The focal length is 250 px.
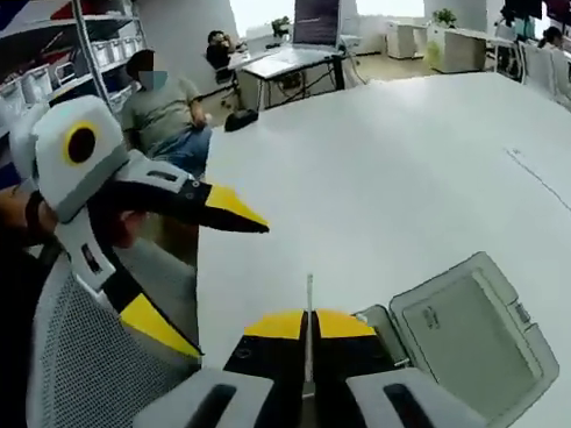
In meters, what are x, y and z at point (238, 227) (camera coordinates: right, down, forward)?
(-0.033, 0.010, 0.173)

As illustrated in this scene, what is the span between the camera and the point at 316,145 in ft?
1.566

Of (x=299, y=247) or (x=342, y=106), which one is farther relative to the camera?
(x=342, y=106)

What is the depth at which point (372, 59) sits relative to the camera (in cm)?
390.9

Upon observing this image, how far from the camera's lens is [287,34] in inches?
91.65

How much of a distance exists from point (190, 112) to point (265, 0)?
345.6 cm

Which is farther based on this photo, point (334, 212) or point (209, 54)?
point (209, 54)

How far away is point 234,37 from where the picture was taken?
3456 millimetres

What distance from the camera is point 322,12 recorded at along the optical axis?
62.3 centimetres

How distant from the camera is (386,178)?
0.360m

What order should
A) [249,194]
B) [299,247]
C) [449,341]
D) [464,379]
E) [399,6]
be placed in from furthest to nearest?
[399,6]
[249,194]
[299,247]
[449,341]
[464,379]

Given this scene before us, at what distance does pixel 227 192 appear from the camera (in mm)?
175

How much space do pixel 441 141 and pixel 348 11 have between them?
189.60 inches

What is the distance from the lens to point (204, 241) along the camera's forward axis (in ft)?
1.196

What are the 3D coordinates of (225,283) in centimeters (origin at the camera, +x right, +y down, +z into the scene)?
(-7.7, 8.8, 30.0)

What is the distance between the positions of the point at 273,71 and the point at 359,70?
3.660 metres

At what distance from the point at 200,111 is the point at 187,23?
3.432 meters

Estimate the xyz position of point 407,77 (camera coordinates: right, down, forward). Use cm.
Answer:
(176.1, -198.0, 287.1)

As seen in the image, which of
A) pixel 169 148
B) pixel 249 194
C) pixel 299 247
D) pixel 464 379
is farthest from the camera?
pixel 169 148

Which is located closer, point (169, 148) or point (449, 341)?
point (449, 341)

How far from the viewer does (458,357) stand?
0.141 meters

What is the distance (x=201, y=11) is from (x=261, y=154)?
14.585 feet

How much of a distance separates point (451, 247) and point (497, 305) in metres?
0.102
